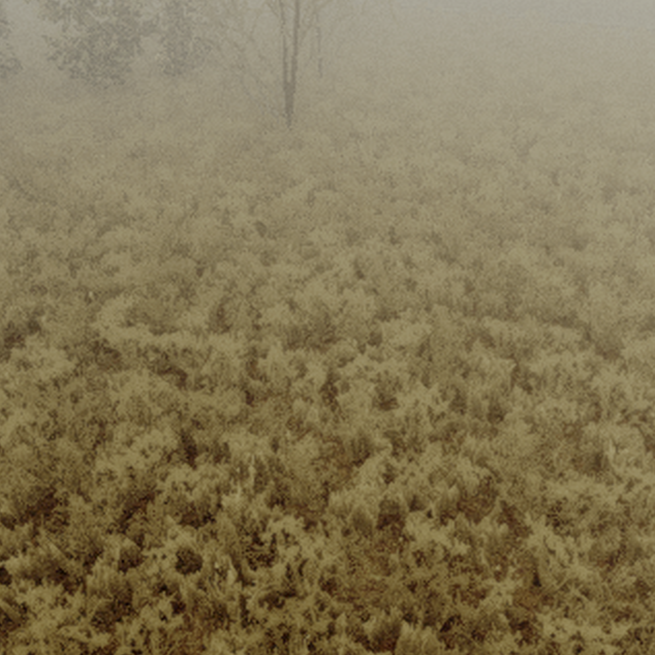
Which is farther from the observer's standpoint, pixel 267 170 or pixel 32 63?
pixel 32 63

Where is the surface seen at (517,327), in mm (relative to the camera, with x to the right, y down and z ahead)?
(2225, 6, 7678)

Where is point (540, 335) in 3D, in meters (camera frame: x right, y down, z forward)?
(2.48, 0.10, 7.65)

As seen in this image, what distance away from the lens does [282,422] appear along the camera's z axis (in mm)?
7069

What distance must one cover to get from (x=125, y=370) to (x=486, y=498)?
4.44 m

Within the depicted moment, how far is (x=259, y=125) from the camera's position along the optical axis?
50.0 ft

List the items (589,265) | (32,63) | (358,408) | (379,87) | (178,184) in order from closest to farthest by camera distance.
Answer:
(358,408), (589,265), (178,184), (379,87), (32,63)

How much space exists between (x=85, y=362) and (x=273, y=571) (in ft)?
14.3

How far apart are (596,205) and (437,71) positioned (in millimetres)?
10797

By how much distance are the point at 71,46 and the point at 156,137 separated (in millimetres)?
5591

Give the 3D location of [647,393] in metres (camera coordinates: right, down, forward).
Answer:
(3.39, 0.70, 6.92)

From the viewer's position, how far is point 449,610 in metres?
4.72

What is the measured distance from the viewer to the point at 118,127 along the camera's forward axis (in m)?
16.1

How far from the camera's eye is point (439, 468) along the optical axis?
619cm

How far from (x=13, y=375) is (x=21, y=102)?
13274 millimetres

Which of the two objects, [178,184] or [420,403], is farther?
[178,184]

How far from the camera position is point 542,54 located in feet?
67.2

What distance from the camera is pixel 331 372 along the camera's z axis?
7.88m

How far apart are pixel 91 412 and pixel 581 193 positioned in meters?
9.31

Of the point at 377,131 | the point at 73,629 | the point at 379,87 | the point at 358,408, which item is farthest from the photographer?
the point at 379,87

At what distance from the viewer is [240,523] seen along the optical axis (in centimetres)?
556

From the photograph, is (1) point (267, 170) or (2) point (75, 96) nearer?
(1) point (267, 170)

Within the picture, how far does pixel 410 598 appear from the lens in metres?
4.90
